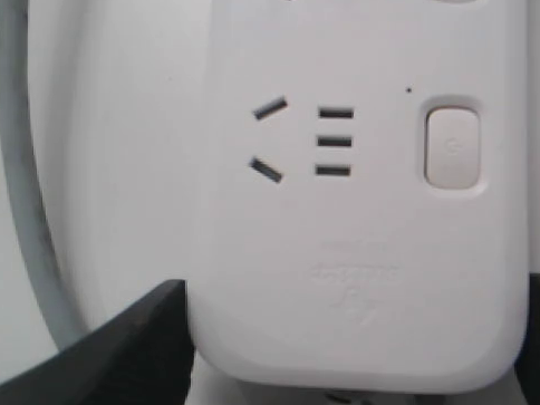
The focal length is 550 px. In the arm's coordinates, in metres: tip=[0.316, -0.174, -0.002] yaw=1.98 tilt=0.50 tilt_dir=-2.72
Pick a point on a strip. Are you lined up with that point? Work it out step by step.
Strip: pixel (364, 229)
Going straight down, the gripper lands at: (357, 339)
Offset right in the image: about 0.001 m
Offset up in the image: about 0.023 m
Image right, in the arm's axes = (cos(yaw), sin(yaw)) = (cos(1.98), sin(1.98)) = (-0.398, 0.917)
Image up, in the arm's axes = (-sin(yaw), cos(yaw)) = (-0.917, -0.398)
Move = offset right * image right + offset up * image up = 0.001 * (-0.398, 0.917) + 0.023 * (-0.917, -0.398) = (-0.021, -0.008) m
Goal = tip + move = (0.316, -0.174) + (-0.021, -0.008) = (0.295, -0.182) m
Length of the move = sqrt((-0.021)^2 + (-0.008)^2) = 0.022 m
Lined up (within 0.02 m)? 0.022 >= 0.02, so no
